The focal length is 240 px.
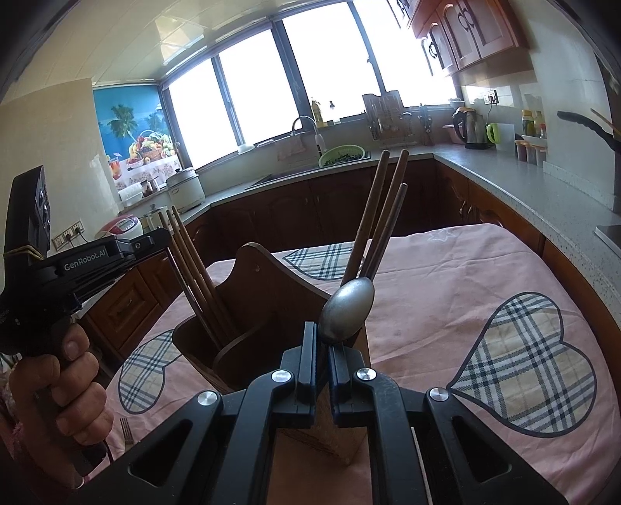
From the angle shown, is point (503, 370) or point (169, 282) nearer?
point (503, 370)

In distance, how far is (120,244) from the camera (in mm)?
126

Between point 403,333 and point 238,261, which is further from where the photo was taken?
point 403,333

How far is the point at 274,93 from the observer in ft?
5.418

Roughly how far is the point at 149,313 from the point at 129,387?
2.779ft

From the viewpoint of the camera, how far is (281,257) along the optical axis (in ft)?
1.833

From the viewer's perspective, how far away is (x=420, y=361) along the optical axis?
0.237 m

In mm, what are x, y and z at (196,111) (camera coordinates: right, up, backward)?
(-1191, 1551, -1808)

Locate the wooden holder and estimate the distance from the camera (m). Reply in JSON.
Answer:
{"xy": [272, 307], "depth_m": 0.172}

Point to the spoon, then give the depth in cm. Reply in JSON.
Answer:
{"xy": [346, 311], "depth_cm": 10.3}

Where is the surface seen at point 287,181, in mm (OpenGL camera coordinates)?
(-160, 489, -1323)

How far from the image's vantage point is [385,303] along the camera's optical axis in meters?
0.334

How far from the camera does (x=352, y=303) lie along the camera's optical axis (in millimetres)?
104

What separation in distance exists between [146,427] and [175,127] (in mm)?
2653

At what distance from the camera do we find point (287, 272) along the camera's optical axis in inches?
5.93

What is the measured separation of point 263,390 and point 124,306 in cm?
116.9

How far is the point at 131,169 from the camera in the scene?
4.764 ft

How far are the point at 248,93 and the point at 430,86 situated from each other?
1.559 meters

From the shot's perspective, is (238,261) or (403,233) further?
(403,233)
